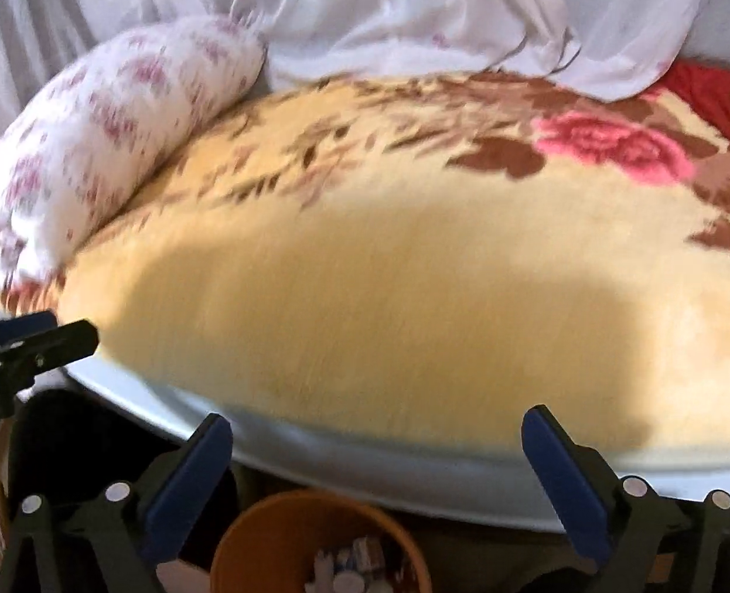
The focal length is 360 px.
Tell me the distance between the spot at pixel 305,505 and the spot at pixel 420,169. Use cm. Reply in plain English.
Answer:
Best guess: 39.7 centimeters.
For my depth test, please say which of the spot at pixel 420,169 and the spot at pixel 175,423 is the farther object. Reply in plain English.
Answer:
The spot at pixel 175,423 is the farther one.
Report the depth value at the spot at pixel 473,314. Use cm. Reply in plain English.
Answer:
The spot at pixel 473,314 sits about 16.3 centimeters away.
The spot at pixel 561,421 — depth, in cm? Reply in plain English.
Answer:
Looks like 13.1 centimeters.
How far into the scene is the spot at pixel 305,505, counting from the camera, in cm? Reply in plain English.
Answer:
Roughly 37.5 centimeters.
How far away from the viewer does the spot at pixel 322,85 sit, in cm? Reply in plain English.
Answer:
It's about 63.7 centimeters away.
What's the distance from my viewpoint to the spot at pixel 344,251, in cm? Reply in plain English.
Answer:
Approximately 21.5 centimeters.
